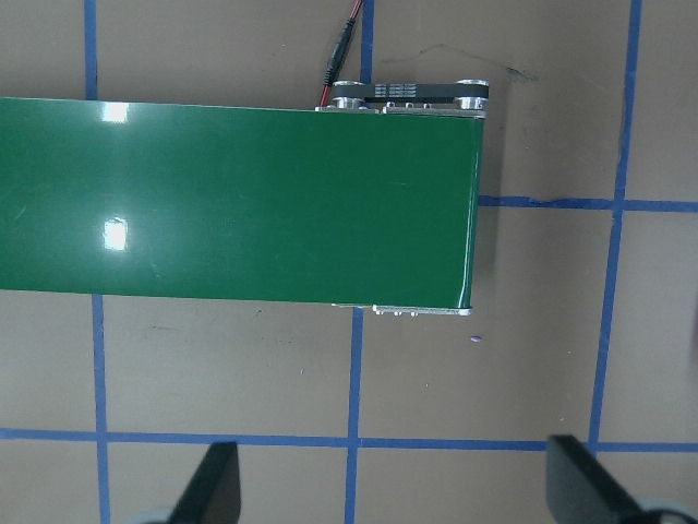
Question: How far from the camera would you say the spot at <211, 367> is?
[A] 3488 mm
[B] 936 mm
[C] 1807 mm
[D] 485 mm
Answer: D

Question: What is the distance between the camera and the spot at <105, 489>?
[A] 56 mm
[B] 241 mm
[C] 116 mm
[D] 501 mm
Answer: D

Question: What's the straight distance from the spot at <661, 237> over to the spot at <611, 62>?
[A] 702 mm
[B] 271 mm
[C] 436 mm
[D] 168 mm
Answer: D

Question: Find the distance between the spot at <334, 69> and the camera.
[A] 1006 mm
[B] 1517 mm
[C] 666 mm
[D] 442 mm
Answer: D

Question: How far from the camera would you say the spot at <661, 237> is?
[A] 1540 mm
[B] 264 mm
[C] 475 mm
[D] 855 mm
Answer: C

